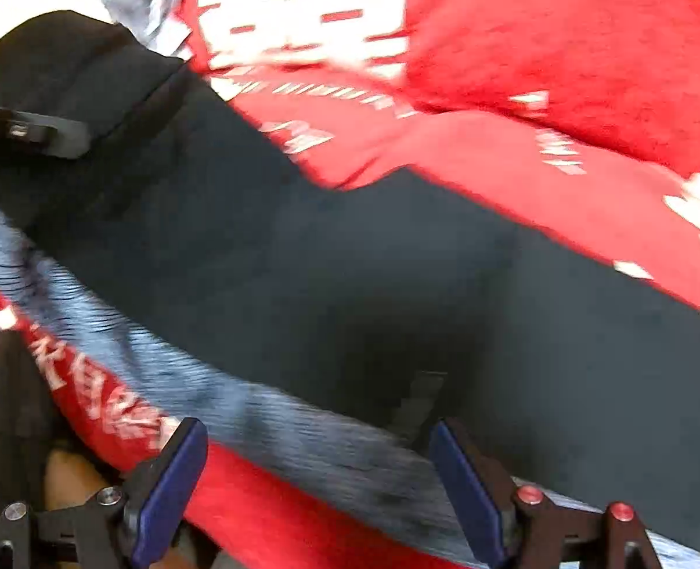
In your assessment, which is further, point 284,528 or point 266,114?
point 266,114

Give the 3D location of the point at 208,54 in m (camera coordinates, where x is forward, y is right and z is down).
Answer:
(0.531, -0.248, -0.442)

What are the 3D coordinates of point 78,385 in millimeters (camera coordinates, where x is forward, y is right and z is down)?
(222, -222, 76)

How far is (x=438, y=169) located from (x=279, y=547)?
12.06 inches

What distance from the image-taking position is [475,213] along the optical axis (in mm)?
207

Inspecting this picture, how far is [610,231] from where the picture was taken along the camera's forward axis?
0.239 metres

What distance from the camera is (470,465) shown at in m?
0.080

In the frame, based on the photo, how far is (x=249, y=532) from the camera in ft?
0.517

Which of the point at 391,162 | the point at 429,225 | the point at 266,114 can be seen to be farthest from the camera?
the point at 266,114

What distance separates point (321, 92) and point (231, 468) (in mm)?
454

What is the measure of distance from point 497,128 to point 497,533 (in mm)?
423

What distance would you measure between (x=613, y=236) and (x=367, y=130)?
11.14 inches

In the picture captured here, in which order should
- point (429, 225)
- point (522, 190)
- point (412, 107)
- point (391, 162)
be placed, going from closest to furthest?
1. point (429, 225)
2. point (522, 190)
3. point (391, 162)
4. point (412, 107)

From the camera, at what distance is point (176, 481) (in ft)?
0.252

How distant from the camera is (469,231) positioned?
0.199 metres

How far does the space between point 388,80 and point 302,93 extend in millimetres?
130

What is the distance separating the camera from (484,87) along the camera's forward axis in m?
0.390

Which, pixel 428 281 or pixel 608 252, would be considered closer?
pixel 428 281

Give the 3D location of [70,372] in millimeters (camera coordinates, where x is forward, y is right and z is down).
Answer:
(225, -233, 67)

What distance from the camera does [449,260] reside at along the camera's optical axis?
7.46 inches

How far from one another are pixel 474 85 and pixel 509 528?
0.479 metres

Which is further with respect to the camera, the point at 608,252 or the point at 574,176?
the point at 574,176

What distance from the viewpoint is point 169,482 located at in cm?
7.2
